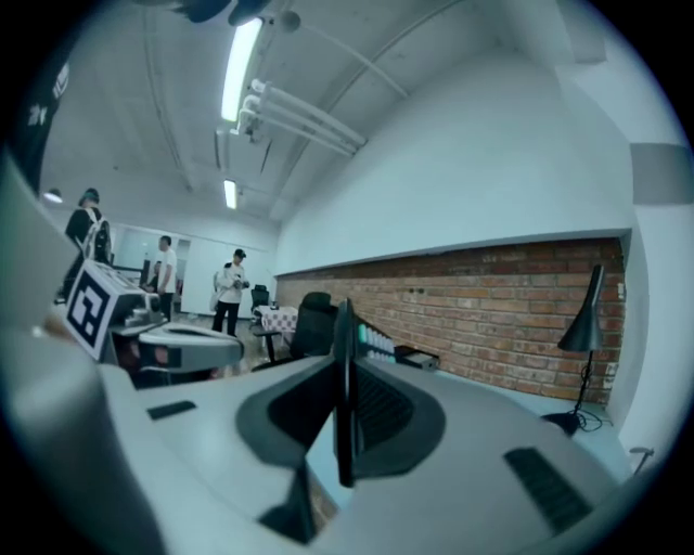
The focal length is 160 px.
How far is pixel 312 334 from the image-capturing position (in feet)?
4.516

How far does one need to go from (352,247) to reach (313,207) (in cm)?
144.6

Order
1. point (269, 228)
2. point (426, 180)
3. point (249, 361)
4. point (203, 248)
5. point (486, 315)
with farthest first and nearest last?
point (269, 228) > point (203, 248) > point (249, 361) > point (426, 180) > point (486, 315)

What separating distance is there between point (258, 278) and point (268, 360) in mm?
2683

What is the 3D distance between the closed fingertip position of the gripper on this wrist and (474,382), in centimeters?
90.0

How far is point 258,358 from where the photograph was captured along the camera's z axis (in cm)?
203.1

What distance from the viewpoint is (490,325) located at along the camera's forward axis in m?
0.597

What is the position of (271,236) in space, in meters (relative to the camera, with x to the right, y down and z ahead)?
(-2.158, -1.140, 4.310)

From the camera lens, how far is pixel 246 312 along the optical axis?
384.3 cm

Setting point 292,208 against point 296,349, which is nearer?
point 296,349

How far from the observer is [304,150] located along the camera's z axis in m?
1.926

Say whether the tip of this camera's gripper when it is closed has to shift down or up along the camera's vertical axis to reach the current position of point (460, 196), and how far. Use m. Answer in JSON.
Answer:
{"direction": "up", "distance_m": 0.458}

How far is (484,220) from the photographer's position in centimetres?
57.9

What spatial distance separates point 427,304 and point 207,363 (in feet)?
3.248

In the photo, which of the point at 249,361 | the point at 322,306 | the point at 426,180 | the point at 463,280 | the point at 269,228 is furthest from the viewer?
the point at 269,228

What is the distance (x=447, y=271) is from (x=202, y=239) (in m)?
5.032

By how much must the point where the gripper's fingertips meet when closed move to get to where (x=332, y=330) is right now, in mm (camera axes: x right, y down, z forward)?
(-119, 393, 1209)

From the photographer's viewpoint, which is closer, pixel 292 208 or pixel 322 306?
pixel 322 306

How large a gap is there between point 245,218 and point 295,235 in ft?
7.271

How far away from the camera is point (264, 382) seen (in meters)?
0.065

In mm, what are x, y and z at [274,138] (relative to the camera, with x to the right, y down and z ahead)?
(-1063, -2034, 1833)

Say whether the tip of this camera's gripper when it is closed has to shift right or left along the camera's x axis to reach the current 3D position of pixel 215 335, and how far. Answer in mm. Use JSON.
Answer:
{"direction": "left", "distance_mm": 138}

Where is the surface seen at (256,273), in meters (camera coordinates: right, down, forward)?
(-2.462, -0.084, 4.061)

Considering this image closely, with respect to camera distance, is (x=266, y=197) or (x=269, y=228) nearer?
(x=266, y=197)

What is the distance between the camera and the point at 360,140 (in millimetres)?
1450

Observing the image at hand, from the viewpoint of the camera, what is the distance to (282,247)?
3774 mm

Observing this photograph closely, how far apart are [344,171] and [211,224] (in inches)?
152.70
